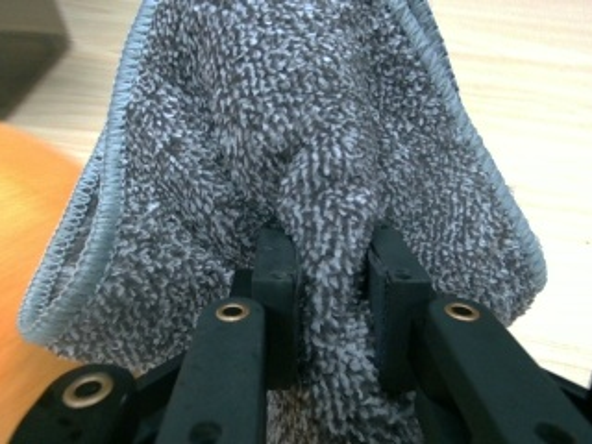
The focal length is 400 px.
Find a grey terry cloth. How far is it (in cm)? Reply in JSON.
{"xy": [289, 119], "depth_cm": 9.0}
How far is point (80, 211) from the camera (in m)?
0.10
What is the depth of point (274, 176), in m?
0.09
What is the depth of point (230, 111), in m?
0.09
